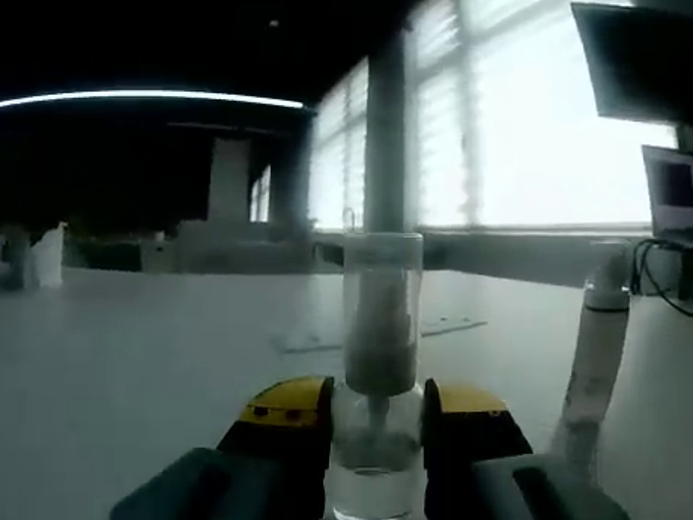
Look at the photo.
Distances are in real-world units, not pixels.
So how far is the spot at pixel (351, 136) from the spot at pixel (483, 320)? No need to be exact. Roughly 3117mm.
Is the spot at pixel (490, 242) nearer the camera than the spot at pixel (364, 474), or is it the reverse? The spot at pixel (364, 474), I think.
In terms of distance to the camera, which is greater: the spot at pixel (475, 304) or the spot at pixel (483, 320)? The spot at pixel (475, 304) is more distant.
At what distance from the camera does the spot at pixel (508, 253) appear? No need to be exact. Roughly 1394mm.
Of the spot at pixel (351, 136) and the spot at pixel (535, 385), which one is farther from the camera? The spot at pixel (351, 136), I'd say.
